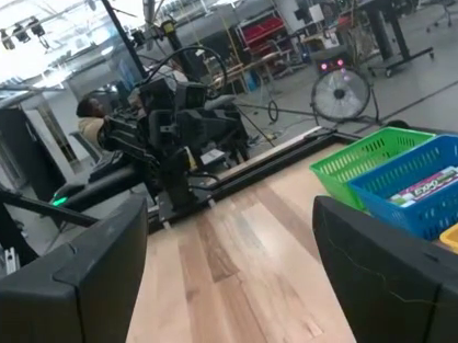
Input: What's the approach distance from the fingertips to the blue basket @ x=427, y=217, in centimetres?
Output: About 23 cm along the axis.
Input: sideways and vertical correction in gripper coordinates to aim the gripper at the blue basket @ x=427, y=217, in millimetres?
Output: Move the gripper 233 mm to the right and 144 mm down.
